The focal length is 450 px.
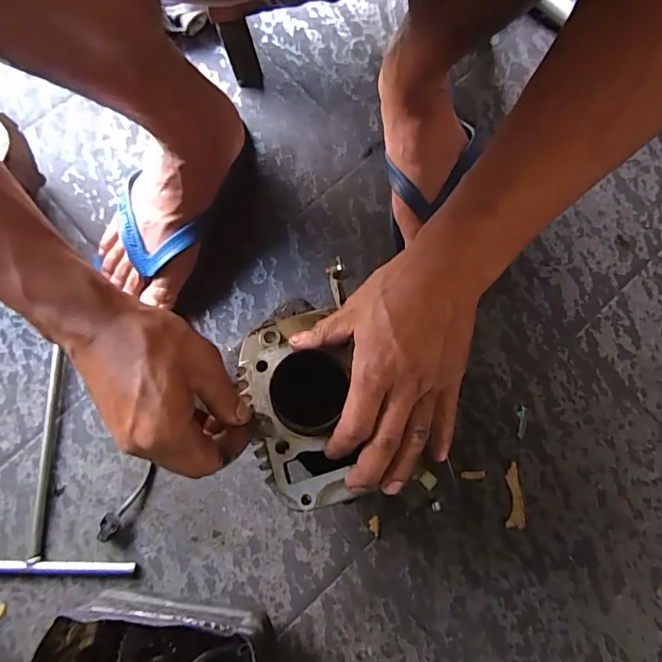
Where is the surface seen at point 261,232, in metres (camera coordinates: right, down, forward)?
(-0.074, -0.108, 0.501)

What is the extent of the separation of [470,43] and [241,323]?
0.321m

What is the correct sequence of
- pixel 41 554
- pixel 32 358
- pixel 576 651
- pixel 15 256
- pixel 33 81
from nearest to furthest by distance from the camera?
1. pixel 15 256
2. pixel 576 651
3. pixel 41 554
4. pixel 32 358
5. pixel 33 81

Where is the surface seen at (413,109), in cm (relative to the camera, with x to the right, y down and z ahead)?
(7.9, -21.1, 43.1)

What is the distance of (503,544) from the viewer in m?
0.412

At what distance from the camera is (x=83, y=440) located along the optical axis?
0.464 meters

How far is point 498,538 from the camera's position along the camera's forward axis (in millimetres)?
414

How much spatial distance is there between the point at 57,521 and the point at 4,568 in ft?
0.181

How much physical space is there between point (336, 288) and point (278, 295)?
0.101 meters

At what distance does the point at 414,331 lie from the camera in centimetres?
28.4

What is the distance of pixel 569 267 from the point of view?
469 mm

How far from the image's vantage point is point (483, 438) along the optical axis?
1.430 ft

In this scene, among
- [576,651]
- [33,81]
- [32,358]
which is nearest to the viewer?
[576,651]

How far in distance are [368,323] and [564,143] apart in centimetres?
15.0

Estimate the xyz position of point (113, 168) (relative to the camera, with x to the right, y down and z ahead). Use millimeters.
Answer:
(-243, -183, 532)

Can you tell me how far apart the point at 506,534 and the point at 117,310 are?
380mm

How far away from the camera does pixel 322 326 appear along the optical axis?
331 millimetres

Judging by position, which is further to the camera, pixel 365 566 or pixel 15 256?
pixel 365 566

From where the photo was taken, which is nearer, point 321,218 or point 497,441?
point 497,441

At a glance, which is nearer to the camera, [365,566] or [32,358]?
[365,566]

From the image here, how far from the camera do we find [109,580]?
0.437 m

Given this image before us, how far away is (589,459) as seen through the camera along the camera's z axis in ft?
1.388

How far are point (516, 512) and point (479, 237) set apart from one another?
0.940ft
